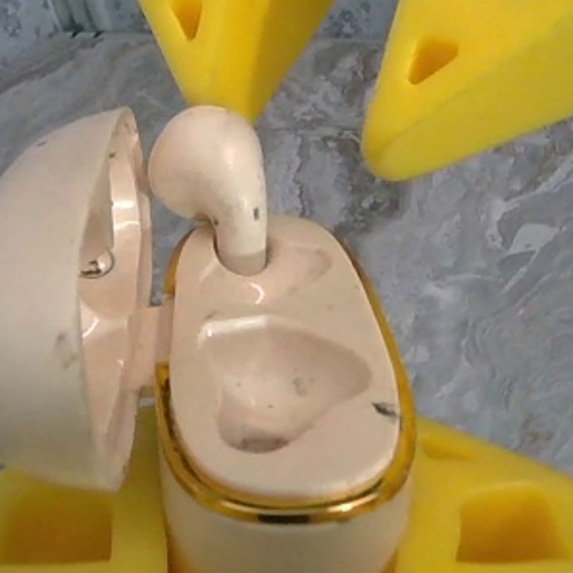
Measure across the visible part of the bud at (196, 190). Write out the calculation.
Actual size ≈ 1.3 cm
Endpoints: (150, 190), (266, 190)
Size in the image = 266 − 150 = 116 px
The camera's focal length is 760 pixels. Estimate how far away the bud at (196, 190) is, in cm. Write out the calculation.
Depth = focal length × actual size / size in the image = 760 × 1.3 / 116 = 8.5 cm
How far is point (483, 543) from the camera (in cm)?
7.5
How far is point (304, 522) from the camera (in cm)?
5.7
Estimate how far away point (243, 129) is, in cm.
8.3
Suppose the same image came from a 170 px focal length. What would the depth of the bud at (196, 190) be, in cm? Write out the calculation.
Depth = focal length × actual size / size in the image = 170 × 1.3 / 116 = 1.9 cm
